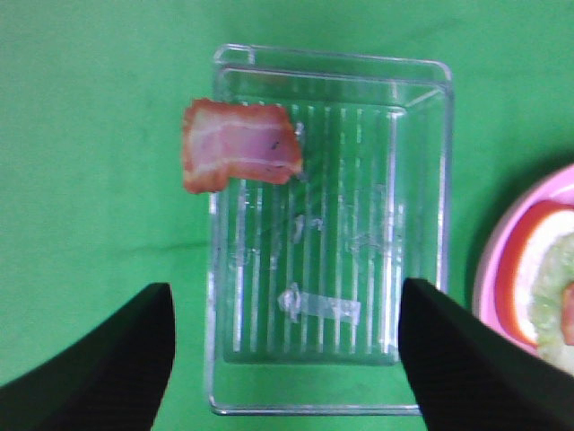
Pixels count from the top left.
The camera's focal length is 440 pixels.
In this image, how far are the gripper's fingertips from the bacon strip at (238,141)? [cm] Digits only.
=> 17.4
